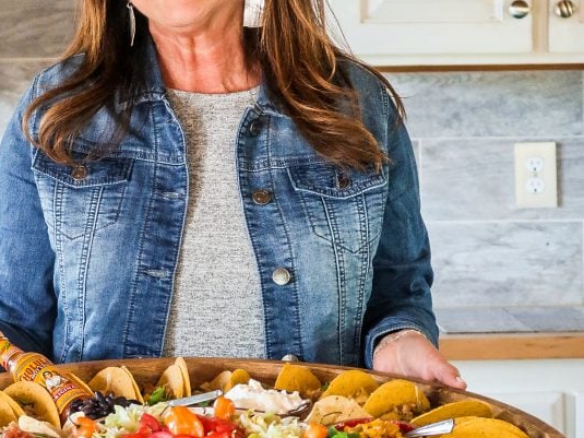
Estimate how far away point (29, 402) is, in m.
1.388
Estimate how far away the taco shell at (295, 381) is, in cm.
145.2
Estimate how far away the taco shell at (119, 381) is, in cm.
145.8
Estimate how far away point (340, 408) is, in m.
1.312
